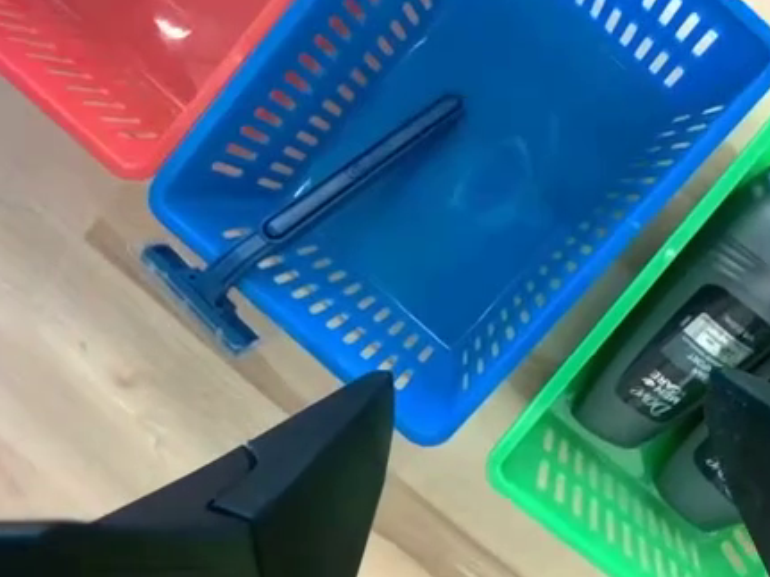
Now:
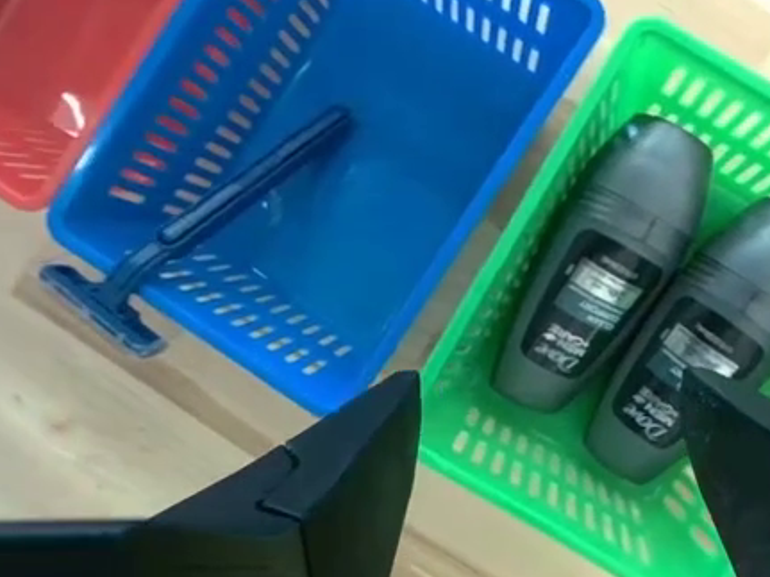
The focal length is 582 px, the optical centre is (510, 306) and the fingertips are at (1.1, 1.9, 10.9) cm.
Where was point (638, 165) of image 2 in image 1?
out of view
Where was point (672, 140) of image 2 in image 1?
out of view
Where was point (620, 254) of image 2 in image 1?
[737, 311]
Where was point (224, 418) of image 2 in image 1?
[289, 397]
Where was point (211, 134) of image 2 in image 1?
[317, 108]
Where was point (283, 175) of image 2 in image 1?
[390, 167]
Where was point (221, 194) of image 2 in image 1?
[330, 184]
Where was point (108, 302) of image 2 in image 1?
[206, 293]
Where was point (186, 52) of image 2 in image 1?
[312, 23]
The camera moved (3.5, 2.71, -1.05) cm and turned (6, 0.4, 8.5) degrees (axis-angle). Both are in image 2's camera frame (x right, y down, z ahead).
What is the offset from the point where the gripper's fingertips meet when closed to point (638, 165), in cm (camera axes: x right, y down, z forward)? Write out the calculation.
In image 1: out of view, so can't triangulate
Estimated depth ~ 18.8 cm
Right of the camera = (x - centre x) * depth / focal length = (638 - 510) * 18.8 / 582 = 4.1 cm
Down from the camera = (y - centre y) * depth / focal length = (165 - 306) * 18.8 / 582 = -4.6 cm
From the fingertips = (right, down, depth) - fingertips = (4.1, -4.6, 18.8) - (1.1, 1.9, 10.9) = (3.0, -6.5, 7.9) cm
Would closing now pinch that exact spot? no
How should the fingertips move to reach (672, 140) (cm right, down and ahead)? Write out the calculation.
In image 1: out of view, so can't triangulate
Estimated depth ~ 18.8 cm
Right of the camera = (x - centre x) * depth / focal length = (672 - 510) * 18.8 / 582 = 5.2 cm
Down from the camera = (y - centre y) * depth / focal length = (140 - 306) * 18.8 / 582 = -5.4 cm
From the fingertips = (right, down, depth) - fingertips = (5.2, -5.4, 18.8) - (1.1, 1.9, 10.9) = (4.1, -7.3, 7.9) cm
Would closing now pinch that exact spot? no
